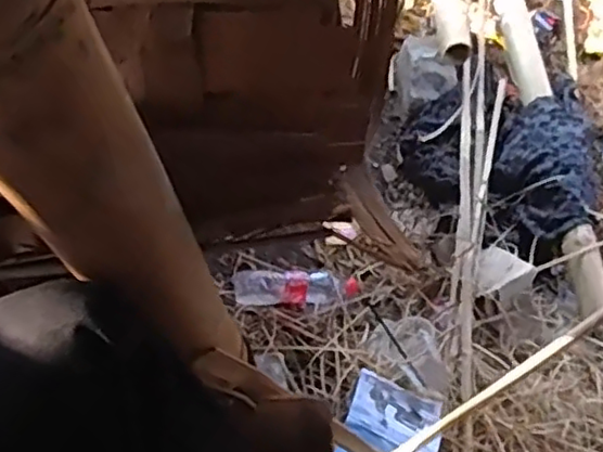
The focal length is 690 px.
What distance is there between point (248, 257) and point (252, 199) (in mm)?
798

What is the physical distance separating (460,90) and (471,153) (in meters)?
0.143

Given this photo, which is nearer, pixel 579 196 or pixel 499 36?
pixel 579 196

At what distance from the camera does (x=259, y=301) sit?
4.091ft

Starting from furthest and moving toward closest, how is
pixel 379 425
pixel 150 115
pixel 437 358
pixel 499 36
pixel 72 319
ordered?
pixel 499 36
pixel 437 358
pixel 379 425
pixel 150 115
pixel 72 319

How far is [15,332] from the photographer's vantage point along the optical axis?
367 mm

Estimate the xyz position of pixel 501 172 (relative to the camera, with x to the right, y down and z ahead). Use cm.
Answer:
(39.7, -10.5, 136.3)

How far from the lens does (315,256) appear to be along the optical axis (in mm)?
1343

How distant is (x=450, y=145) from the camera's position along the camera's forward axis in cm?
139.2

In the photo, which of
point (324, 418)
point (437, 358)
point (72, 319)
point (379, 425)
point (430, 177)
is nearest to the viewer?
point (72, 319)

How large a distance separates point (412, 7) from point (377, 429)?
102.4cm

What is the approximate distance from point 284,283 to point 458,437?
394 millimetres

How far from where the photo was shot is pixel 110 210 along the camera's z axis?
0.356m

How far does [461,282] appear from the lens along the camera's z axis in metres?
1.259

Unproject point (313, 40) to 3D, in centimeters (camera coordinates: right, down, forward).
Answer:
(0.9, -12.8, 47.9)

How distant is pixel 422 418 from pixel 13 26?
0.981 metres

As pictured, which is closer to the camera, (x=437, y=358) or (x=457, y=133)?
(x=437, y=358)

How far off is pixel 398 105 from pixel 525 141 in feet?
1.010

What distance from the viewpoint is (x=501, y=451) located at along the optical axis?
1.104 metres

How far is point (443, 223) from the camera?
135.4 centimetres

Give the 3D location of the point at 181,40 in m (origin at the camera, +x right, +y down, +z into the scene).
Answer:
(-0.082, -0.127, 0.476)

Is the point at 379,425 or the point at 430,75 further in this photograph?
the point at 430,75

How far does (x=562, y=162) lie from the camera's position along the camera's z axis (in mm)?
1291
